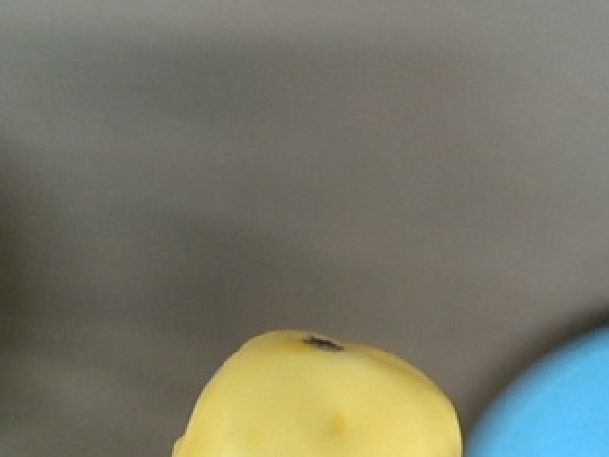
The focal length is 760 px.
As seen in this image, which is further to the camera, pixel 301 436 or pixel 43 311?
pixel 43 311

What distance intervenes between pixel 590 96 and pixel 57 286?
24.7cm

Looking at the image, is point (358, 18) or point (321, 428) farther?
point (358, 18)

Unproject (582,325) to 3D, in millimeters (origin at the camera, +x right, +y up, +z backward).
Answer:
(113, -39, -299)

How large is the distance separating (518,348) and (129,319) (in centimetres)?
17.4

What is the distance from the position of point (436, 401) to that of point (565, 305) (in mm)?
161

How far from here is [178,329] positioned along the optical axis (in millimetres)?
346

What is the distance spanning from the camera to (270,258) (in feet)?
1.072

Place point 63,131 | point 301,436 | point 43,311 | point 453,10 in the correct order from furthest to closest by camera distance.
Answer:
point 43,311, point 63,131, point 453,10, point 301,436

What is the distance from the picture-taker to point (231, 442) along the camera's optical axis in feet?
0.475

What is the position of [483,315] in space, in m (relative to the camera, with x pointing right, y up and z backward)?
(0.074, -0.036, -0.309)

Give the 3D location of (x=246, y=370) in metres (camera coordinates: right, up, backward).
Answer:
(-0.012, -0.029, -0.156)

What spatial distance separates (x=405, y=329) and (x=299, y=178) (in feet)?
0.255

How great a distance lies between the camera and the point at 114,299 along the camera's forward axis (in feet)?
1.151

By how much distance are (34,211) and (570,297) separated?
0.238 metres

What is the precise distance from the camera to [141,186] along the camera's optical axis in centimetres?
33.4

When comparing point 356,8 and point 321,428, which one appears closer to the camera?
point 321,428

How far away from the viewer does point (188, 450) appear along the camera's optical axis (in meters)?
0.151

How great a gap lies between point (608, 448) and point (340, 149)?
0.164 metres

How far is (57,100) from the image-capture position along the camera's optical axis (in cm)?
33.3

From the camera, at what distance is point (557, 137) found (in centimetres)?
28.5

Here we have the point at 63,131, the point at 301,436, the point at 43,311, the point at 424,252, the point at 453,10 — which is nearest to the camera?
the point at 301,436

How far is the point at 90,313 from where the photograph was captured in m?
0.356
